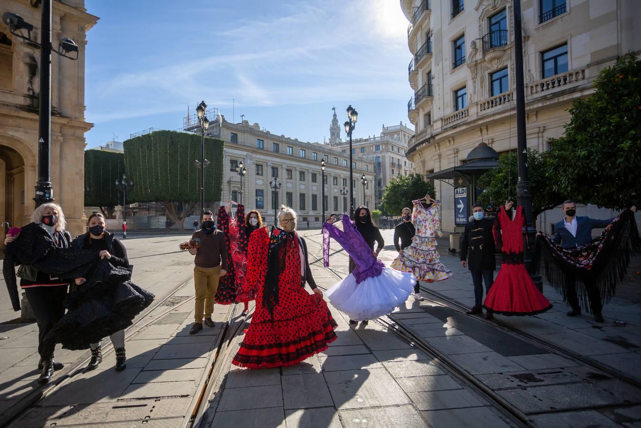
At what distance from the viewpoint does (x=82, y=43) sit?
1727 centimetres

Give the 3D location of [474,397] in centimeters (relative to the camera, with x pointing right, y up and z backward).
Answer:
(145, -172, -331)

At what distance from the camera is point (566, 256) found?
19.9ft

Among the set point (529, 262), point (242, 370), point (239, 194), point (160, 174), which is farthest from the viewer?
point (239, 194)

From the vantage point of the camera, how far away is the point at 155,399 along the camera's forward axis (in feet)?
10.8

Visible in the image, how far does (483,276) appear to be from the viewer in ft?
20.3

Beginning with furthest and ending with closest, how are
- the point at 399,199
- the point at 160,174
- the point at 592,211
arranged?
the point at 160,174 → the point at 399,199 → the point at 592,211

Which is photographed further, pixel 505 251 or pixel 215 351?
pixel 505 251

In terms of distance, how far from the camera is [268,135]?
5850 centimetres

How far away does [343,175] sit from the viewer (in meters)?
74.2

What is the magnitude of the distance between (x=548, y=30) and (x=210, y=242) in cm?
2063

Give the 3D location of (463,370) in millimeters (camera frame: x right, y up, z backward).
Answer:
(1552, -1694, -3838)

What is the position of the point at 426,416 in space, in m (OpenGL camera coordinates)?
(0.89, -1.71, -2.99)

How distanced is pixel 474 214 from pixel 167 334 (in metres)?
5.41

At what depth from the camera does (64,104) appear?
661 inches

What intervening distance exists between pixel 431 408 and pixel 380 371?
2.81 ft

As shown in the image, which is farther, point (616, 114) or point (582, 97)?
point (582, 97)

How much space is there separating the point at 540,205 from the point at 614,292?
775 cm

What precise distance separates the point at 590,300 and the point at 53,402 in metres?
7.32

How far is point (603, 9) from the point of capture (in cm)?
1587

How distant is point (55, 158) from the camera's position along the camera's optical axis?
54.1 feet

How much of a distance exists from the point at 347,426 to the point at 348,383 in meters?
0.76

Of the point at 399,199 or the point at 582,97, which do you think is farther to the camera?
the point at 399,199
